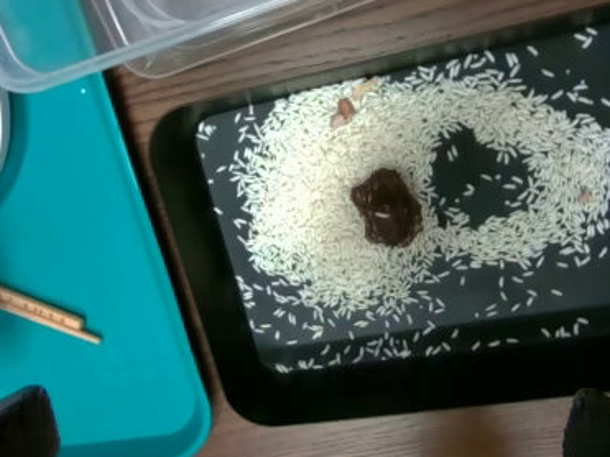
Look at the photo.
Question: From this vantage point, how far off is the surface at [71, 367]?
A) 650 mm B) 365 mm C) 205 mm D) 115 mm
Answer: B

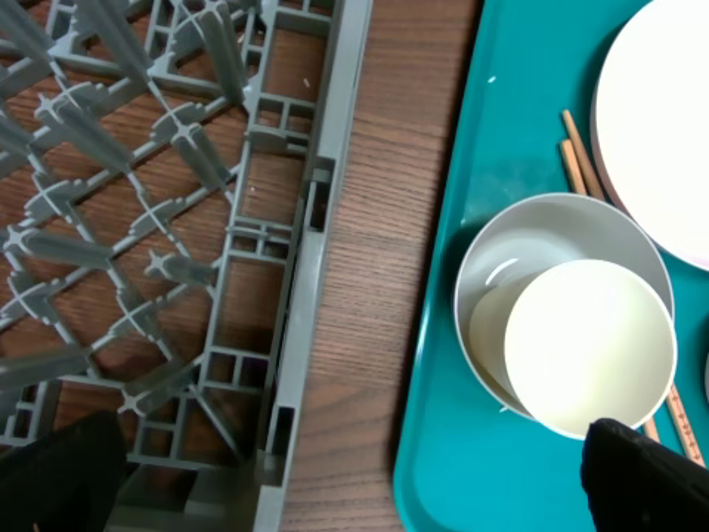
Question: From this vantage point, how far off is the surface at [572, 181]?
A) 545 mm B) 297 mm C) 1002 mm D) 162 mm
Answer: B

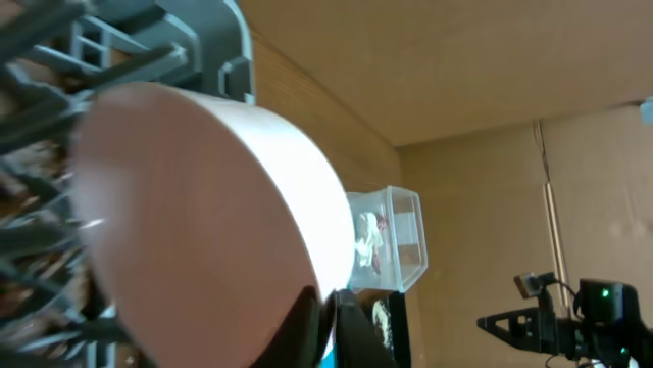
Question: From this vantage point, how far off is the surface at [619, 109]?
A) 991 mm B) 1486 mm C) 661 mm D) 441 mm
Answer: A

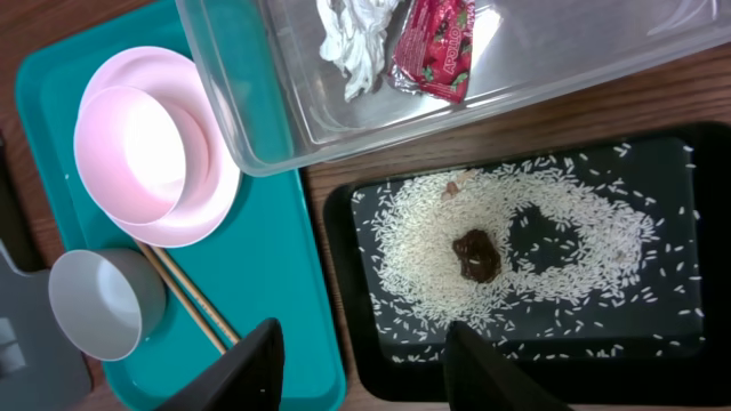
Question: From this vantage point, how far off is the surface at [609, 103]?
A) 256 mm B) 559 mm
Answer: A

